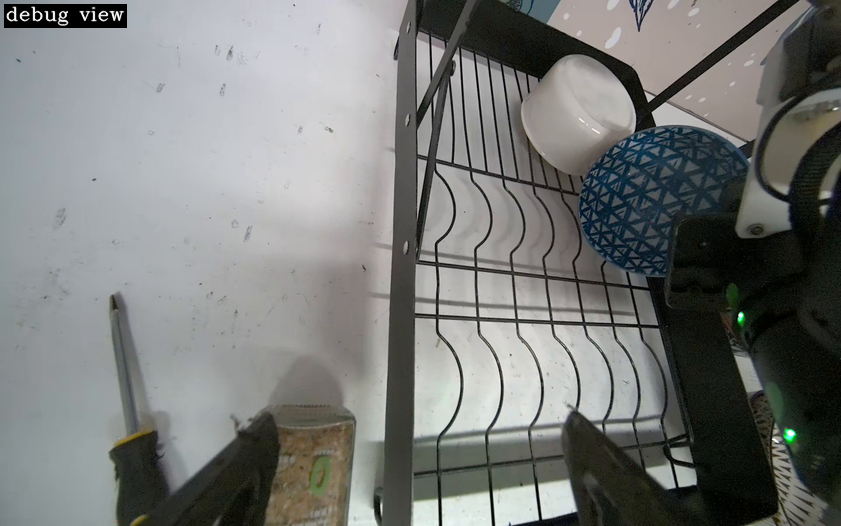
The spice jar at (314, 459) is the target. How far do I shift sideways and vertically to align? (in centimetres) left by 5, then down by 6
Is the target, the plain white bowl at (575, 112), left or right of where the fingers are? right
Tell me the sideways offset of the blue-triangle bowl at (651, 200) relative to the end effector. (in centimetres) right by 19
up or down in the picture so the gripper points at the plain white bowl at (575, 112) up
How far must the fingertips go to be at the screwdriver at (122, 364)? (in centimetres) 18
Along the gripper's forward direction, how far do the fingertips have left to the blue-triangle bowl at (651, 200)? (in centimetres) 17
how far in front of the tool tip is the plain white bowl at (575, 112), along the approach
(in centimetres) 23
